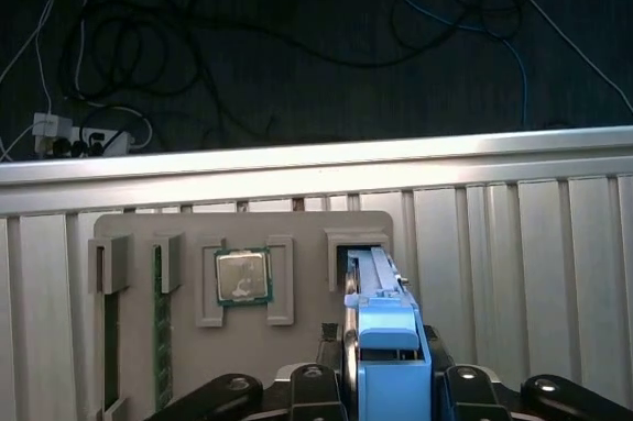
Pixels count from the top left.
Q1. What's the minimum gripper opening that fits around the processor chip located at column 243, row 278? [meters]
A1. 0.034

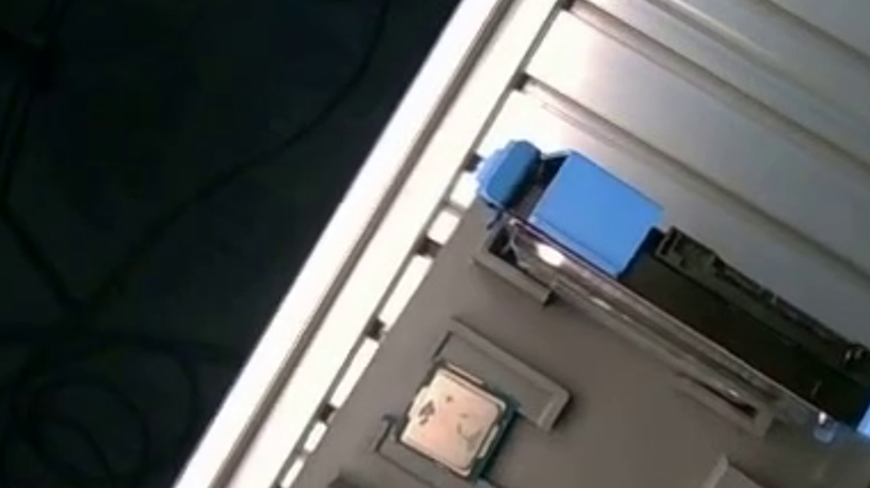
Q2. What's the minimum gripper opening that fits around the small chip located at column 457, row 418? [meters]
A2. 0.036

